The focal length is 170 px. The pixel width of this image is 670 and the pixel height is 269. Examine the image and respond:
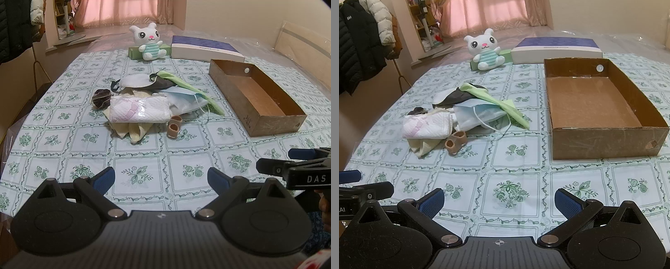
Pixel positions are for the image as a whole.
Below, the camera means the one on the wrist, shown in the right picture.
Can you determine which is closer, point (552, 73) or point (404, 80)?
point (552, 73)

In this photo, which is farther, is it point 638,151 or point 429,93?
point 429,93

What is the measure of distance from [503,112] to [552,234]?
29.3 cm

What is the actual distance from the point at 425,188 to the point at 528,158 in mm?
191

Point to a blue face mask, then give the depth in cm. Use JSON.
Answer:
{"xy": [481, 114], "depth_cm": 32.9}

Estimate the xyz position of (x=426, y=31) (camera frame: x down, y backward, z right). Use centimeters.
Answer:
(-111.1, -143.7, -80.5)

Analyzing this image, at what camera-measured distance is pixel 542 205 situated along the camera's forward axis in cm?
21.6

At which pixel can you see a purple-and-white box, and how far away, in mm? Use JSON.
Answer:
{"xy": [557, 49], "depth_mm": 561}

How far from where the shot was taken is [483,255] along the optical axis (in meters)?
0.050

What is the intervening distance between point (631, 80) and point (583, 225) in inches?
15.43

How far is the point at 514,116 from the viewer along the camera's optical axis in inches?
13.46

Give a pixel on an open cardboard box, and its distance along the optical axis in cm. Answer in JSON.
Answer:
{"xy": [607, 142], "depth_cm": 22.6}

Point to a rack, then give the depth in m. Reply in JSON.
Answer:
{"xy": [399, 73], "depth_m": 1.403}

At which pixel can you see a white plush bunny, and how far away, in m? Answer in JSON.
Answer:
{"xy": [486, 50], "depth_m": 0.616}

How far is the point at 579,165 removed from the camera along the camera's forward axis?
0.248m

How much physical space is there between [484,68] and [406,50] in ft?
4.674

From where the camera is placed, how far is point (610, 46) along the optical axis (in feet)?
2.453

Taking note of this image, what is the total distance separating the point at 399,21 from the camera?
1236 millimetres

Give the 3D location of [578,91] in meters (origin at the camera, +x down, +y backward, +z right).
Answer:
(-0.117, -0.416, 0.197)

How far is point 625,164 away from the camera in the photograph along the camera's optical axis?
22.6 cm

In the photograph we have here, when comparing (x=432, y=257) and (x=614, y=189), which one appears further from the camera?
(x=614, y=189)

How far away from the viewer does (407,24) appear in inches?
53.49

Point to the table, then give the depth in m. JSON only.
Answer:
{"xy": [511, 165], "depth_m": 0.281}
